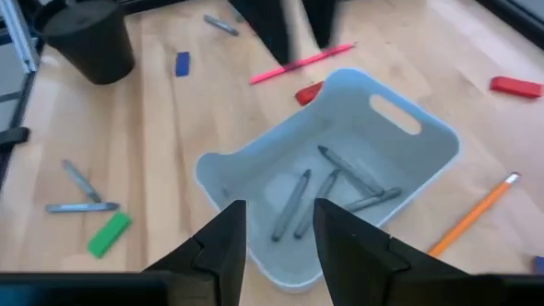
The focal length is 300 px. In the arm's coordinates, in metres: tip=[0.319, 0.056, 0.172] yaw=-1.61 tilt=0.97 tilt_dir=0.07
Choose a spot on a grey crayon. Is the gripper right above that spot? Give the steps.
Grey crayon: pixel (290, 205)
Where the gripper would land: (295, 300)
Offset right in the picture ≈ 0.003 m
Offset up in the picture ≈ 0.088 m
Picture right, in the arm's axes = (cos(yaw), sin(yaw)) = (cos(-1.61), sin(-1.61)) = (-0.039, -0.999)
Picture up, in the arm's axes = (-sin(yaw), cos(yaw)) = (0.999, -0.039)
Move = offset right * picture right + offset up * picture up = 0.003 * (-0.039, -0.999) + 0.088 * (0.999, -0.039) = (0.088, -0.006) m
Goal = tip + move = (0.319, 0.056) + (0.088, -0.006) = (0.407, 0.050) m
Distance to move = sqrt(0.088^2 + (-0.006)^2) = 0.088 m
Lined up (within 0.02 m)? 0.088 >= 0.02, so no
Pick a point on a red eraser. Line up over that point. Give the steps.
Red eraser: pixel (508, 85)
Where the gripper would land: (295, 300)
Offset right in the picture ≈ 0.274 m
Offset up in the picture ≈ 0.230 m
Picture right, in the arm's axes = (cos(yaw), sin(yaw)) = (cos(-1.61), sin(-1.61)) = (-0.039, -0.999)
Picture up, in the arm's axes = (-sin(yaw), cos(yaw)) = (0.999, -0.039)
Move = offset right * picture right + offset up * picture up = 0.274 * (-0.039, -0.999) + 0.230 * (0.999, -0.039) = (0.219, -0.283) m
Goal = tip + move = (0.319, 0.056) + (0.219, -0.283) = (0.538, -0.227) m
Distance to move = sqrt(0.219^2 + (-0.283)^2) = 0.358 m
Lined up to begin with (within 0.02 m)? 0.358 >= 0.02, so no
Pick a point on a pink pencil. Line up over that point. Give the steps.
Pink pencil: pixel (342, 48)
Where the gripper would land: (295, 300)
Offset right in the picture ≈ 0.097 m
Offset up in the picture ≈ 0.337 m
Picture right, in the arm's axes = (cos(yaw), sin(yaw)) = (cos(-1.61), sin(-1.61)) = (-0.039, -0.999)
Picture up, in the arm's axes = (-sin(yaw), cos(yaw)) = (0.999, -0.039)
Move = offset right * picture right + offset up * picture up = 0.097 * (-0.039, -0.999) + 0.337 * (0.999, -0.039) = (0.333, -0.110) m
Goal = tip + move = (0.319, 0.056) + (0.333, -0.110) = (0.652, -0.054) m
Distance to move = sqrt(0.333^2 + (-0.110)^2) = 0.351 m
Lined up to begin with (within 0.02 m)? 0.351 >= 0.02, so no
